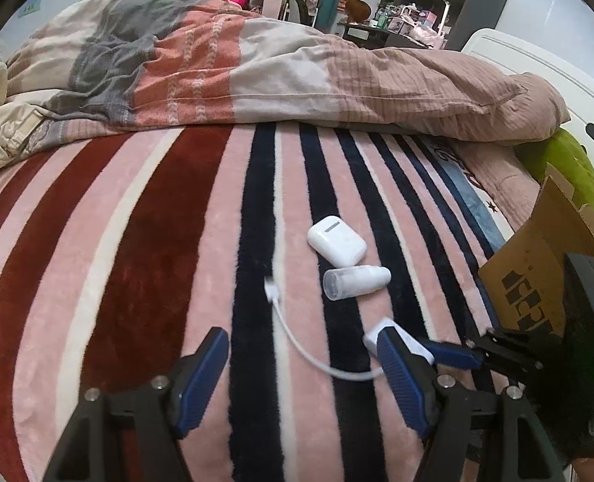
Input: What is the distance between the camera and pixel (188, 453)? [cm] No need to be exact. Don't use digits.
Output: Ten centimetres.
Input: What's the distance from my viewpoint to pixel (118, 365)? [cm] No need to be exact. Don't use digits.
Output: Twelve centimetres.
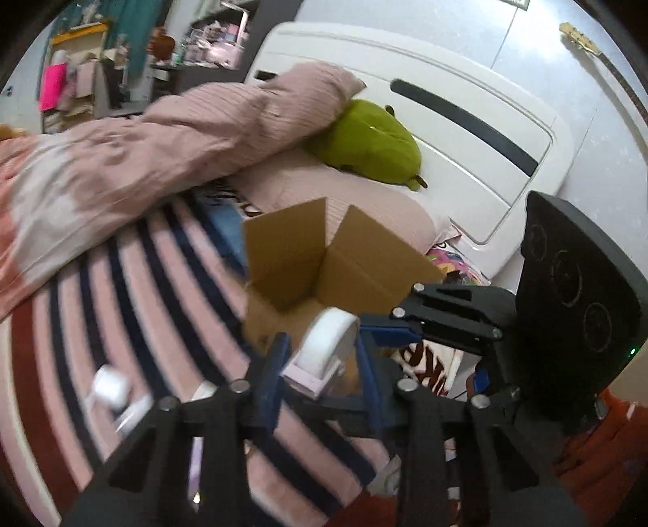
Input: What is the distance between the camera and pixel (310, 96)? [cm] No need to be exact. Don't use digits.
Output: Forty-six centimetres.
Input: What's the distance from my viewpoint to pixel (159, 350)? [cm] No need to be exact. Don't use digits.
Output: Twenty-six centimetres.
